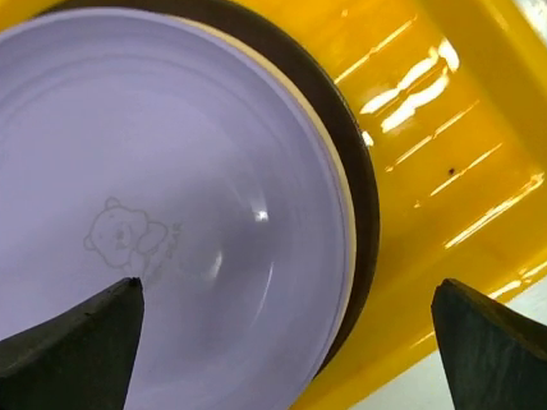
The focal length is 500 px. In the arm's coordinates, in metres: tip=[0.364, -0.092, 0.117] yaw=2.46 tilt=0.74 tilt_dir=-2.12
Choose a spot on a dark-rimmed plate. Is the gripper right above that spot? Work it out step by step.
Dark-rimmed plate: pixel (353, 160)
Where the gripper would land: (307, 249)
Error right in the image: about 0.019 m
Error up in the image: about 0.037 m
Image right, in the arm's axes = (cos(yaw), sin(yaw)) = (cos(2.46), sin(2.46)) = (-0.777, 0.630)
Image up, in the arm's axes = (-sin(yaw), cos(yaw)) = (-0.630, -0.777)
Move = error right * image right + error up * image up = 0.019 * (-0.777, 0.630) + 0.037 * (-0.630, -0.777) = (-0.038, -0.017) m
Goal = tip + move = (0.364, -0.092) + (-0.038, -0.017) = (0.326, -0.109) m
Length of the move = sqrt((-0.038)^2 + (-0.017)^2) = 0.042 m
Lined up (within 0.02 m)? 0.042 >= 0.02, so no
